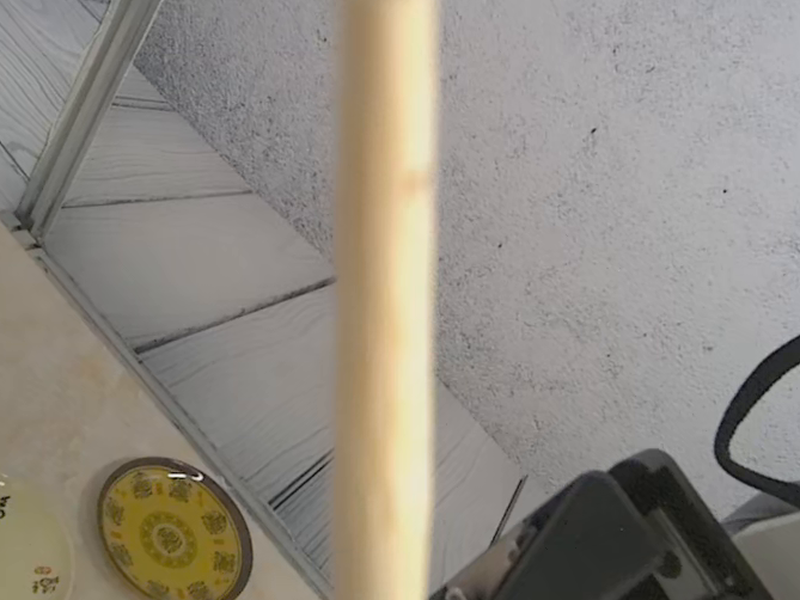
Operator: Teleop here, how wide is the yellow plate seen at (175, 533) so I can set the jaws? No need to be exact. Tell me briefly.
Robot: Maybe 6 inches.
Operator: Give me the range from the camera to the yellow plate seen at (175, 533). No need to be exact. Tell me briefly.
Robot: Somewhere near 28 inches.
